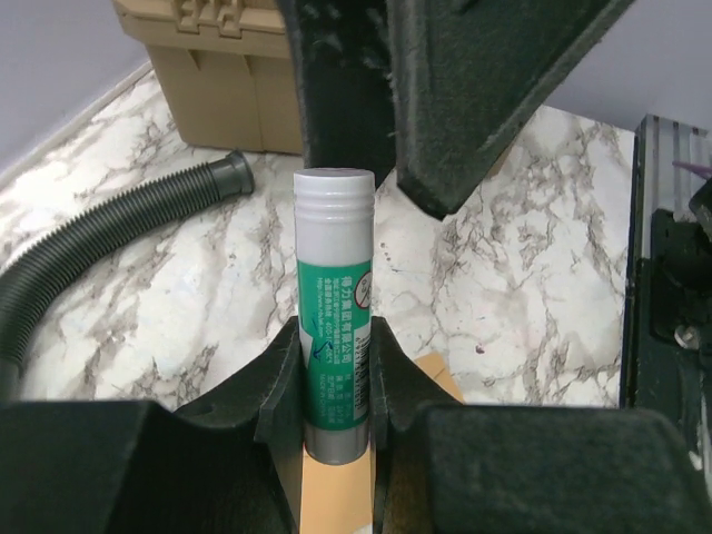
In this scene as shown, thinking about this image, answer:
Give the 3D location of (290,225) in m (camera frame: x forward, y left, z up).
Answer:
(0.506, 0.080, 0.055)

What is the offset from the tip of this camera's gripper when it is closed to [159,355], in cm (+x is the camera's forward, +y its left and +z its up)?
(25.7, 18.0, -5.9)

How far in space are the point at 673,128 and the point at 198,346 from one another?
29.50 inches

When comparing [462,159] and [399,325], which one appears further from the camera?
[399,325]

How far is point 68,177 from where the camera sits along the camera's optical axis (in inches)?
20.40

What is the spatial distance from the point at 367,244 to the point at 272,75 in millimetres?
410

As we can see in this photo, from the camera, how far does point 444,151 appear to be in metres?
0.078

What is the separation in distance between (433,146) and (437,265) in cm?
42.1

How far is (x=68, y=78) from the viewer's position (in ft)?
1.841

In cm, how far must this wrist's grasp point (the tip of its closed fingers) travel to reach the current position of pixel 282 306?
30.6

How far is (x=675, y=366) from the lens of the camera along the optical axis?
44.2cm

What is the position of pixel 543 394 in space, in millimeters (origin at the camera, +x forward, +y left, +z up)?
(416, -176, -117)

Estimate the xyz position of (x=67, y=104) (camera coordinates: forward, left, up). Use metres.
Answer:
(0.570, 0.387, 0.223)

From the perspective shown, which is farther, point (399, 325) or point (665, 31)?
point (665, 31)

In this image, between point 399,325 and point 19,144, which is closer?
point 399,325

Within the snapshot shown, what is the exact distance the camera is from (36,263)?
40.4 cm

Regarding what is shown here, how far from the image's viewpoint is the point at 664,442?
0.033 meters

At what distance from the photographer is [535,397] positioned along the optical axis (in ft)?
1.359

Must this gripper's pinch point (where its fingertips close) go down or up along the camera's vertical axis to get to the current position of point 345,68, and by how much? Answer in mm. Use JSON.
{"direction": "up", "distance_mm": 84}

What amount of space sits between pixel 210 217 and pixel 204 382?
7.77 inches

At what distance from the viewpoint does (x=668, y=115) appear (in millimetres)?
666

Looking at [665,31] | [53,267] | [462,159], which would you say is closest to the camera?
[462,159]

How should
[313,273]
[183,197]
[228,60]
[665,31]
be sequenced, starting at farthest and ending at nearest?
[665,31]
[183,197]
[228,60]
[313,273]

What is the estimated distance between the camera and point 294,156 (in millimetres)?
570

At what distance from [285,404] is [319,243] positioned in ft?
0.129

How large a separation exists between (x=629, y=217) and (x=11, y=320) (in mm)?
687

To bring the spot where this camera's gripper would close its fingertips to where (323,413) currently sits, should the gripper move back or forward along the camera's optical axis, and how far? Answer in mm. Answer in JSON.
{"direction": "back", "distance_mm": 75}
